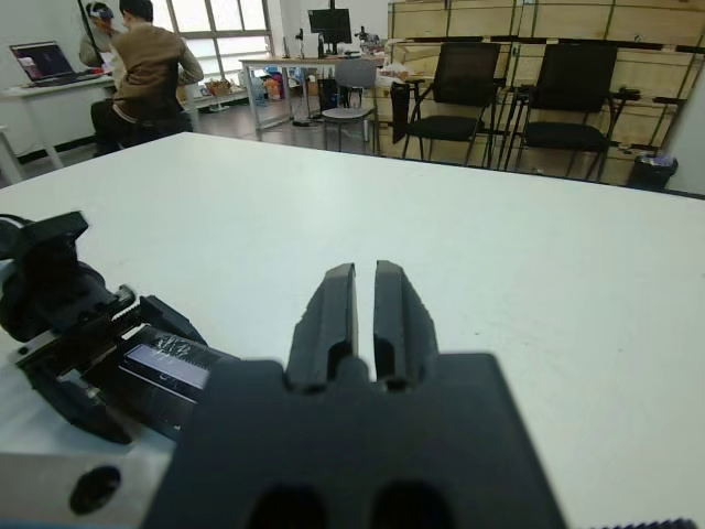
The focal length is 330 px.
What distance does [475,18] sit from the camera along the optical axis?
2362 mm

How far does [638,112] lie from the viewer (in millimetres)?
1989

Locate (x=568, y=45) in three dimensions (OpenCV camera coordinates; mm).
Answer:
(1219, -1409, 1907)

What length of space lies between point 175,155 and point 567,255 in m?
0.78

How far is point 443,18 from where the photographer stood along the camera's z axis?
8.173 feet

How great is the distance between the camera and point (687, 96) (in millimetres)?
1847

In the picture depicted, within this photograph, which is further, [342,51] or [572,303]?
[342,51]

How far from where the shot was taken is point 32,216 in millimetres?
478

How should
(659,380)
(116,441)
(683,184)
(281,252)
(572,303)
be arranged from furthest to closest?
(683,184) → (281,252) → (572,303) → (659,380) → (116,441)

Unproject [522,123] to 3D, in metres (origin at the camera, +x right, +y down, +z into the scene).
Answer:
(1.071, -1.071, 2.196)

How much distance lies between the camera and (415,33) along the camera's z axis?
2.65 m

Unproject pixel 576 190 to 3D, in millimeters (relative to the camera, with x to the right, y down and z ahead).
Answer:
(331, -145, 507)

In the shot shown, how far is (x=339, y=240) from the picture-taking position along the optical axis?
15.94 inches

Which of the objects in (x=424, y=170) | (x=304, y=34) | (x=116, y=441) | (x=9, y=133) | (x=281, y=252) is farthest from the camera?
(x=304, y=34)

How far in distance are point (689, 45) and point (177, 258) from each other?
2.83 meters

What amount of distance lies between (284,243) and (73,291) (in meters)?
0.21

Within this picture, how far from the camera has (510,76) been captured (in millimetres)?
2208

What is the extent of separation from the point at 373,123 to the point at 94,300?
9.159 feet

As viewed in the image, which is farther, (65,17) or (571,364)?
(65,17)

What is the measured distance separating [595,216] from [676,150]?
230.7 cm

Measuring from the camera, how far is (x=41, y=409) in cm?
22.1

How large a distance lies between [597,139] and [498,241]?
6.681 feet

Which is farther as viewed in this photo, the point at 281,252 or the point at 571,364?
the point at 281,252
